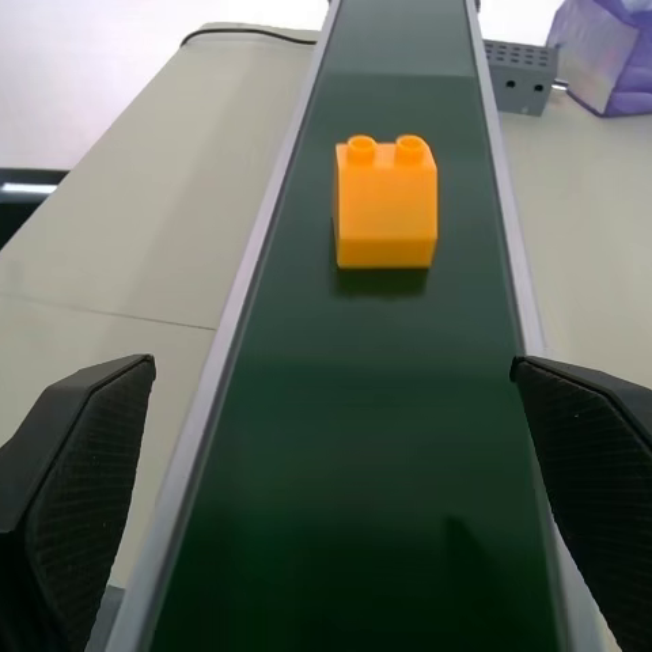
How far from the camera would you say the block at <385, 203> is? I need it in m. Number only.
0.162

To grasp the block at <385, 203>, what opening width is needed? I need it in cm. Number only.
3.0

